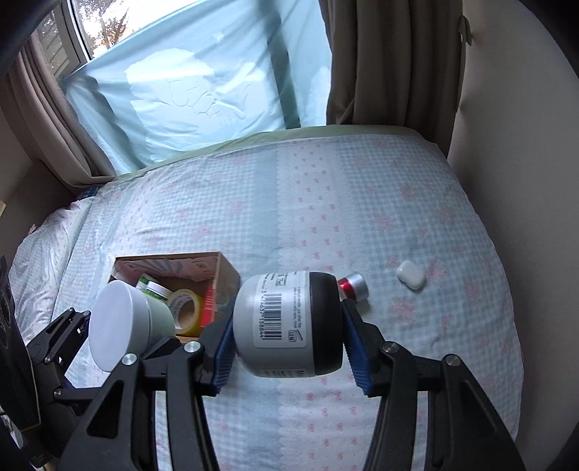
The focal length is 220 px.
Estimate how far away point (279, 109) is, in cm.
85.8
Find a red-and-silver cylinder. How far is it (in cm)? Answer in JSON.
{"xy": [353, 286], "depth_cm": 36.2}
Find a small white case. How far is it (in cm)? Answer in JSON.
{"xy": [410, 275], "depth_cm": 37.9}
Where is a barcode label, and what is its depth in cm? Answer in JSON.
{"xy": [286, 322], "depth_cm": 8.6}
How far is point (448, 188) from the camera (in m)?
0.478
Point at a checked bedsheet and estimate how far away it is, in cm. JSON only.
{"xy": [362, 199], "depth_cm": 50.1}
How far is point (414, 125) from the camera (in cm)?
67.5
